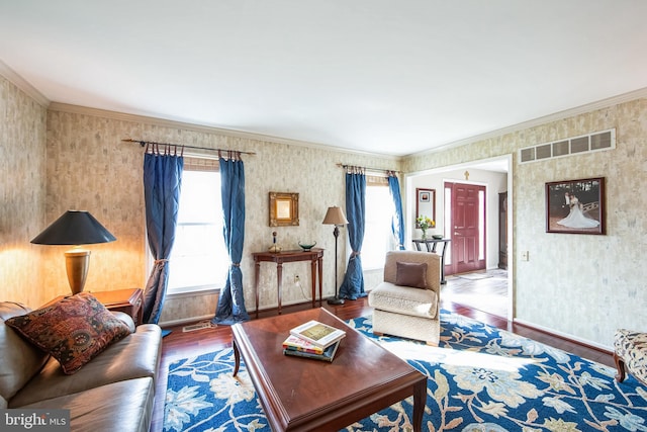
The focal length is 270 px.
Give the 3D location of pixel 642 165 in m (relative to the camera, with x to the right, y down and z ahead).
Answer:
(2.96, -0.47, 2.52)

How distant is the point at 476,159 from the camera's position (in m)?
3.89

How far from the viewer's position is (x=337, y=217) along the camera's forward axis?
4004mm

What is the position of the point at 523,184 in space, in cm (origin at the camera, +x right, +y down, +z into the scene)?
(248, -39, 337)

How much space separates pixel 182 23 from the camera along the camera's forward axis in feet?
5.35

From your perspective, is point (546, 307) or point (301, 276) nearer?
point (546, 307)

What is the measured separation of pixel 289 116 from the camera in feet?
10.2

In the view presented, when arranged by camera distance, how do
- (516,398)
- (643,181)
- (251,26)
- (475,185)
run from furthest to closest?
(475,185)
(643,181)
(516,398)
(251,26)

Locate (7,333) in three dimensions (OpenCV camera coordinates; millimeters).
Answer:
(-1701, 631, 1459)

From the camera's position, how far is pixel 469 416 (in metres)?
1.82

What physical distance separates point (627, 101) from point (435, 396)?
325cm

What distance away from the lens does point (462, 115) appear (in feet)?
10.2

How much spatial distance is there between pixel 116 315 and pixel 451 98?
11.4ft

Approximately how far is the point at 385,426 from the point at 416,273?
5.64 ft

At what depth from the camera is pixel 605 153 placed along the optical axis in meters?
2.73

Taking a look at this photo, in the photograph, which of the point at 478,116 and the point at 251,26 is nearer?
the point at 251,26

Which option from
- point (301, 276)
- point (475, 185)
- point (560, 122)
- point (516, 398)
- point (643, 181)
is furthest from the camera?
point (475, 185)

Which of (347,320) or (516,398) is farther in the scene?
(347,320)

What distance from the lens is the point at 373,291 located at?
122 inches

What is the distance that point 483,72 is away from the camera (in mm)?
2162

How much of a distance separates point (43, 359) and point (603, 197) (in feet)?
15.5

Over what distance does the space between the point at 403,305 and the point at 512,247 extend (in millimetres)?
1776

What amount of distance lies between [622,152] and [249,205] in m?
4.12
